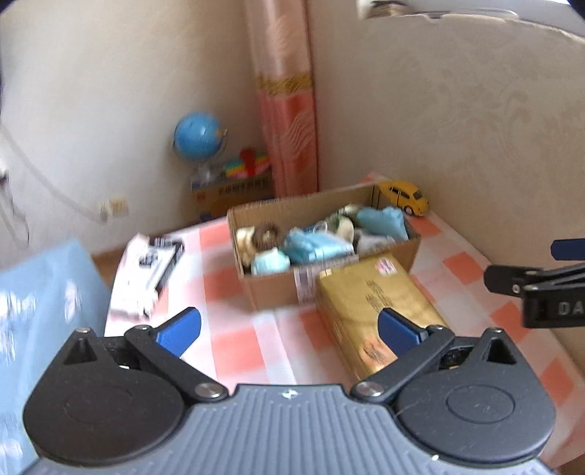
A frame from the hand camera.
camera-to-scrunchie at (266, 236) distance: 34.4cm.
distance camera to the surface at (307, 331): 29.9cm.
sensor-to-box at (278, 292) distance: 30.5cm.
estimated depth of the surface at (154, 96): 92.4cm.
